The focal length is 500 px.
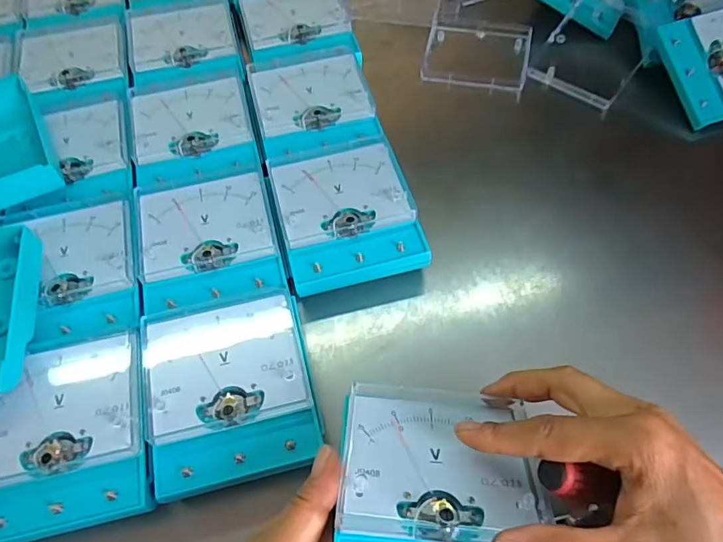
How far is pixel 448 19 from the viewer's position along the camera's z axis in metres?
0.548

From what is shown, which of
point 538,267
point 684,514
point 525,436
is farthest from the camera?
point 538,267

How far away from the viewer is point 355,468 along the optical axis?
0.242 metres

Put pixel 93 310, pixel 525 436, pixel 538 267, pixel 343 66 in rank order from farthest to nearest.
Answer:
1. pixel 343 66
2. pixel 538 267
3. pixel 93 310
4. pixel 525 436

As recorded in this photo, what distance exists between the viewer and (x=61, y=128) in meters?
0.422

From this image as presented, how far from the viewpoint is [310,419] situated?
295 millimetres

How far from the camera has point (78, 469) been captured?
28.1 centimetres

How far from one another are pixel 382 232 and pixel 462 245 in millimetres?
72

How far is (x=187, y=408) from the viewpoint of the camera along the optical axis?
0.296 meters

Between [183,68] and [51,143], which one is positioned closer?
[51,143]

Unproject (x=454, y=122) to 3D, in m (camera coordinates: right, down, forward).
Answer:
(0.086, -0.135, 0.473)

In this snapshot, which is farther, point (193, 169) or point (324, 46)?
point (324, 46)

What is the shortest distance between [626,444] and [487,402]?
0.089m

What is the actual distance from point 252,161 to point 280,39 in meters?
0.151

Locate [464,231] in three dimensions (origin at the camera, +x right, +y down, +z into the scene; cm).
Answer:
(8.2, -3.0, 40.2)

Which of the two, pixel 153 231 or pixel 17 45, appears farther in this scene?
pixel 17 45

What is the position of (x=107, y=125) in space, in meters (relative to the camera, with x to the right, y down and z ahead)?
(-0.212, -0.120, 0.426)

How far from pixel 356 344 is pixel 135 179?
218 mm

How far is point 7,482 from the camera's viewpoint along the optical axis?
0.903 feet

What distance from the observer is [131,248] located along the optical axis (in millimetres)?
359

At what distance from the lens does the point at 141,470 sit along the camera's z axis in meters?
0.282

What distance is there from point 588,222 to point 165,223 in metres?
0.330

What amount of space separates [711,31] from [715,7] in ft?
0.136
